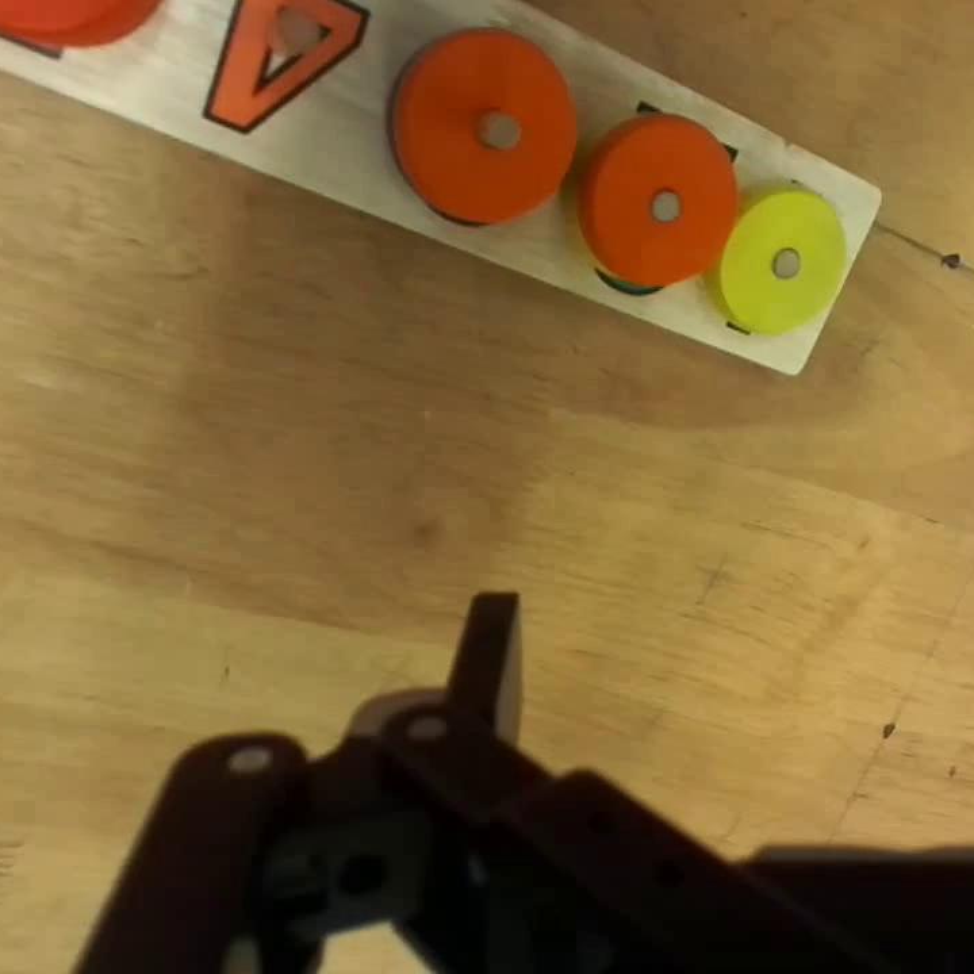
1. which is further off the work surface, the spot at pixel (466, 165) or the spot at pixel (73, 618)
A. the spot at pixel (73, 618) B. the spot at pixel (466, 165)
B. the spot at pixel (466, 165)
